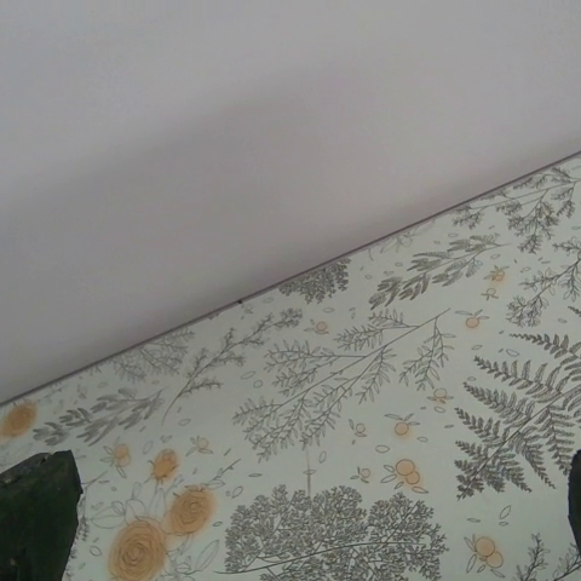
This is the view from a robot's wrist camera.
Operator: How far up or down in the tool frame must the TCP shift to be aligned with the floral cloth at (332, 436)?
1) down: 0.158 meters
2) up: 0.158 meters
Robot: 1
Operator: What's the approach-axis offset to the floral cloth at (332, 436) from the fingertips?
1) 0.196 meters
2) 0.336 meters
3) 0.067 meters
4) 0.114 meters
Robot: 1
